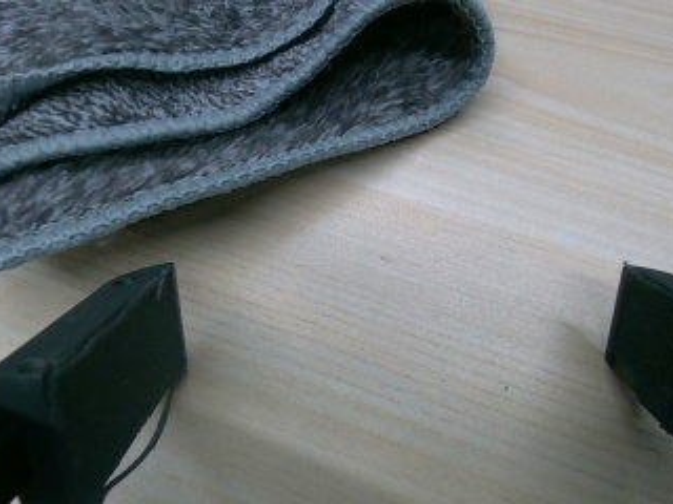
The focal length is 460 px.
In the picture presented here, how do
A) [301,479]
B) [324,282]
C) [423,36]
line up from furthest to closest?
[423,36], [324,282], [301,479]

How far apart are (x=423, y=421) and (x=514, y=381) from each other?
0.023 meters

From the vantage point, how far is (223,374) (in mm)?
103

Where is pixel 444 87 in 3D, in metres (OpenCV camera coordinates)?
(0.031, -0.047, 0.130)

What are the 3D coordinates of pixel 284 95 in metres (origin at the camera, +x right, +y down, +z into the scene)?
(-0.013, -0.040, 0.118)

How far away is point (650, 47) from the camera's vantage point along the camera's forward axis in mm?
143

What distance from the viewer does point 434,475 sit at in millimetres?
92

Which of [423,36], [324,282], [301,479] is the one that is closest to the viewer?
[301,479]

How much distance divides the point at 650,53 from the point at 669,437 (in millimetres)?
118

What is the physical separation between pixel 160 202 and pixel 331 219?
0.042m

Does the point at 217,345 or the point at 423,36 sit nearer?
the point at 217,345

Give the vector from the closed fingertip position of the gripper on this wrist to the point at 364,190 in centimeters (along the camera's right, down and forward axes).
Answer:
(-0.5, -2.6, 1.3)

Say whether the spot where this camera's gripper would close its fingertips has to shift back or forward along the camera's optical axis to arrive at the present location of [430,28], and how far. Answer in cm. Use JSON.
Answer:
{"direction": "forward", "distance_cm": 2.0}

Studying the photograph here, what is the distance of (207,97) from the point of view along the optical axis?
11.5 cm

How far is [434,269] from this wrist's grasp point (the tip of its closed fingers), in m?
0.012

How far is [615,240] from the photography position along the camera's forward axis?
0.114 metres

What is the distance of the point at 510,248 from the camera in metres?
0.115

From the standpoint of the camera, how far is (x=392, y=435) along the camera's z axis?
9.6 cm

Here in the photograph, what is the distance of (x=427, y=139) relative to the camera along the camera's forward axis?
5.21 inches

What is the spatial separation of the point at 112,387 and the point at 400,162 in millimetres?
93

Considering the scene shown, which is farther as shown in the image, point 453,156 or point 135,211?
point 453,156

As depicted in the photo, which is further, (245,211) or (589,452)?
(245,211)

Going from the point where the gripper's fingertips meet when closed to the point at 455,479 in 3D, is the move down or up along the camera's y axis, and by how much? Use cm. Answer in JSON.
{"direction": "down", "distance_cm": 3.8}

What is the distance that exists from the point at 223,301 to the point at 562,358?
80 millimetres

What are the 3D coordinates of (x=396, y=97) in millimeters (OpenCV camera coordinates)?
(17, -44, 129)

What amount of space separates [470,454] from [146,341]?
0.223 ft

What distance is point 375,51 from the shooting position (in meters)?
0.132
